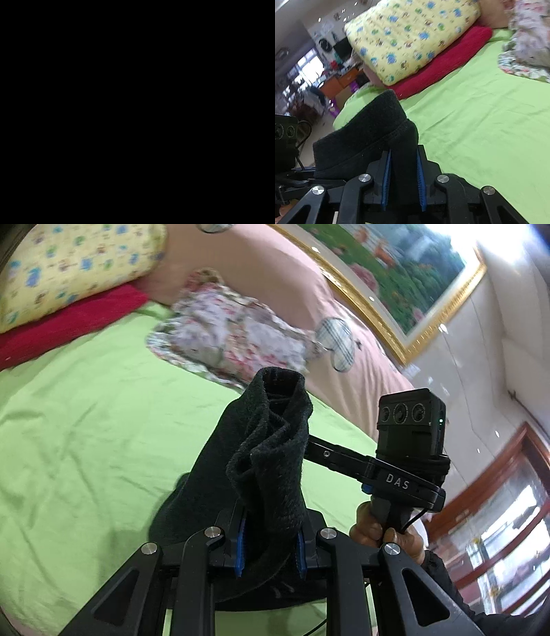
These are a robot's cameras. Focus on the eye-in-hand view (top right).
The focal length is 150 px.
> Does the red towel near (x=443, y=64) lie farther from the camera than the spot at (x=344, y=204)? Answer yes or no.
yes
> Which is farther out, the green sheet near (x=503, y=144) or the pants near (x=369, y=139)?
green sheet
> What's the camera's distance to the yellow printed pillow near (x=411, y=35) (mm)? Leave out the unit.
476
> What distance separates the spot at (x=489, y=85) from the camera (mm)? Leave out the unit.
363
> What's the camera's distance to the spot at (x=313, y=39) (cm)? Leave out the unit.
219.6
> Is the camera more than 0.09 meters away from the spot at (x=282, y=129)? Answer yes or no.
yes
